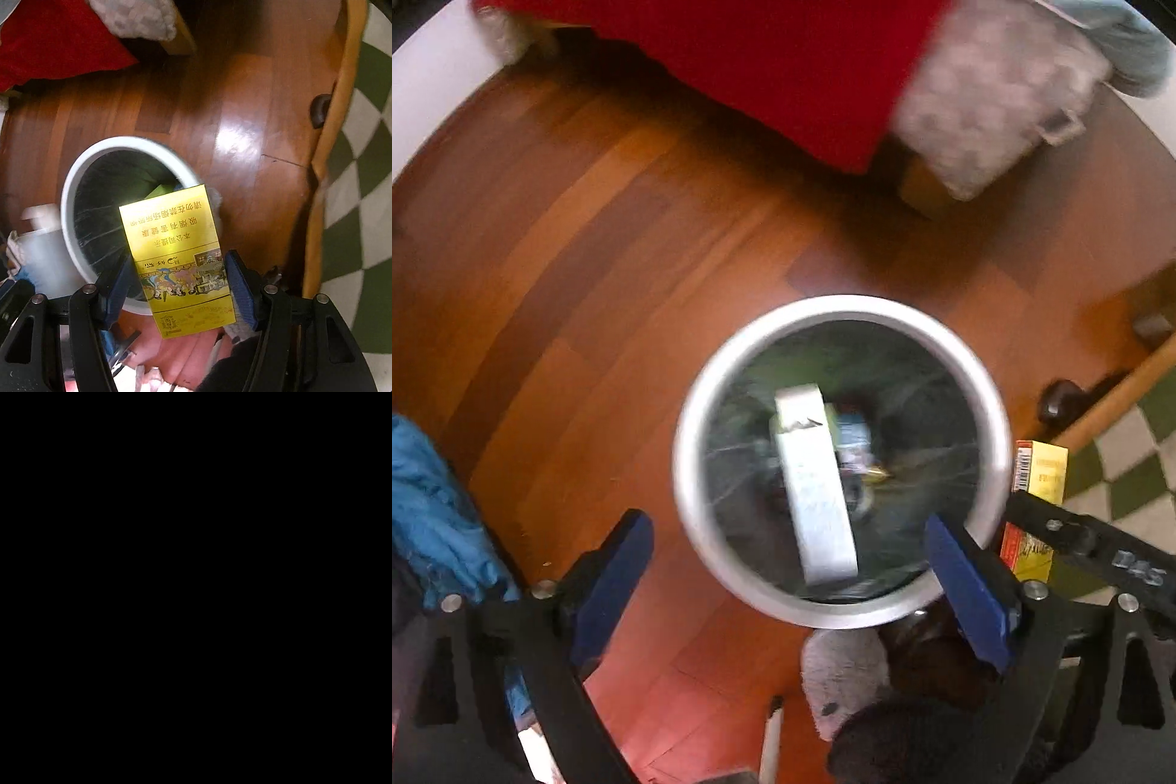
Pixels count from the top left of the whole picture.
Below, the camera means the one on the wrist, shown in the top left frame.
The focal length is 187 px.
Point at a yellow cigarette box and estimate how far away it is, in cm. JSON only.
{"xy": [177, 256], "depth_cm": 11.1}
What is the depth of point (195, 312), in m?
0.111
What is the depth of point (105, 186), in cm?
31.1
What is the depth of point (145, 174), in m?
0.338
